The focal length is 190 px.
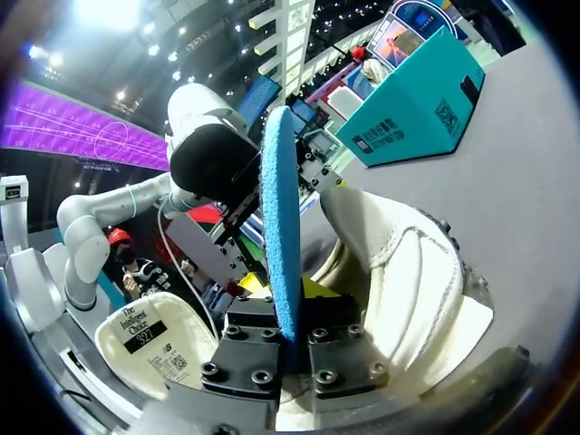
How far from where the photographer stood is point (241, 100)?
19.706 feet

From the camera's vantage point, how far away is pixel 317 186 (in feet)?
0.489

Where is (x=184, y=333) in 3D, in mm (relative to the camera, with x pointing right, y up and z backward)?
(-71, -81, -90)

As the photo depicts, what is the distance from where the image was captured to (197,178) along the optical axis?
0.492 feet

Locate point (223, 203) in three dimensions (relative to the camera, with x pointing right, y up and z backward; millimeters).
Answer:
(-74, 6, -192)

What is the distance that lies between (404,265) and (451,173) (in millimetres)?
203

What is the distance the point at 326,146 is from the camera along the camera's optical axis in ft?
23.069

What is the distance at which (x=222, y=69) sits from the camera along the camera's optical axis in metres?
4.552

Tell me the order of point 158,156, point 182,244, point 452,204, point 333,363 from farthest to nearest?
point 158,156 > point 182,244 > point 452,204 > point 333,363

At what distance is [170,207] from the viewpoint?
1.888ft

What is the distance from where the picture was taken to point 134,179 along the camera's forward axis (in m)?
5.006

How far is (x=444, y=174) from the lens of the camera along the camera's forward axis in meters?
0.194

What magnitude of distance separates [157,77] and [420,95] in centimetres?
613.1

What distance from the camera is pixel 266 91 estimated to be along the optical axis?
6.182 metres

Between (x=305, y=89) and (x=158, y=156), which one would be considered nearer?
(x=158, y=156)

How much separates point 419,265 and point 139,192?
0.678 meters

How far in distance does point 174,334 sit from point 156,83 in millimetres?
6238

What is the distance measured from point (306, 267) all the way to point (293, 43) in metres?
7.738

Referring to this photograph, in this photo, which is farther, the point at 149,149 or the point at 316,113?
the point at 316,113

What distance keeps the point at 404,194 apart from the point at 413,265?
0.767 ft

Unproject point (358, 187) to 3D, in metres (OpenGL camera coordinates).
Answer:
(0.174, 0.059, -0.500)

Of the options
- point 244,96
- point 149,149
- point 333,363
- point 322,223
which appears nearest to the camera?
point 333,363
